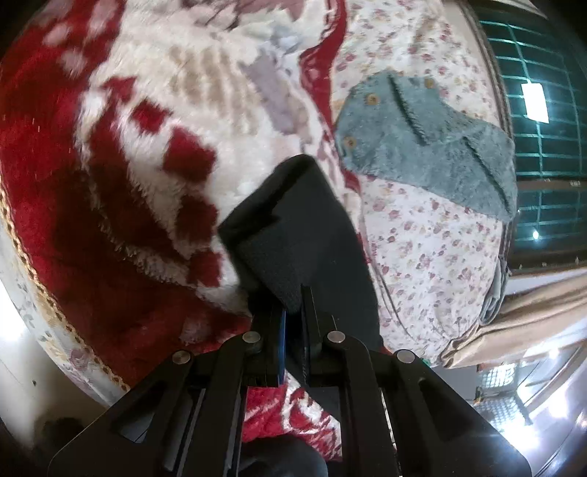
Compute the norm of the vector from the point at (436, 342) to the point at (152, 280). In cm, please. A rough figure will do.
110 centimeters
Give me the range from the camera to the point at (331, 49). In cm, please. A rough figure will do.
31 centimeters
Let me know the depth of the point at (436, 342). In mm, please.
788 millimeters
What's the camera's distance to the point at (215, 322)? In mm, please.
114 millimeters
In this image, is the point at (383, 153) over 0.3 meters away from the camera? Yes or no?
yes
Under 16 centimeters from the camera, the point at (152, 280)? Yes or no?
yes
